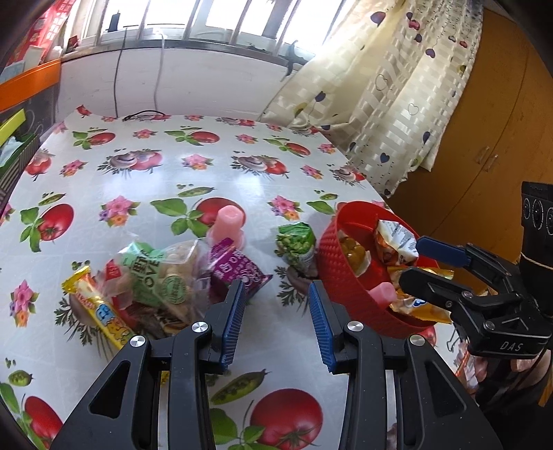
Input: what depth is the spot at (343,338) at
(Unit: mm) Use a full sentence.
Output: The spot at (343,338) lies at roughly 73 millimeters from the camera.
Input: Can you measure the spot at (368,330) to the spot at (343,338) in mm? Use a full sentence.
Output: The actual distance between the spot at (368,330) and the spot at (343,338) is close to 11 millimeters.
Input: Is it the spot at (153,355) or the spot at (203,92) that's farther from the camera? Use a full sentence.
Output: Checking the spot at (153,355) against the spot at (203,92), the farther from the camera turns out to be the spot at (203,92).
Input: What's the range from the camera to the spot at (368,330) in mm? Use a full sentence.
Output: Along the camera's viewing axis, the spot at (368,330) is 72 millimeters out.
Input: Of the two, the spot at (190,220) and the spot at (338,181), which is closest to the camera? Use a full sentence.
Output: Out of the spot at (190,220) and the spot at (338,181), closest to the camera is the spot at (190,220).
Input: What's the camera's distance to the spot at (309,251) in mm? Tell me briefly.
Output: The spot at (309,251) is at a depth of 233 millimeters.
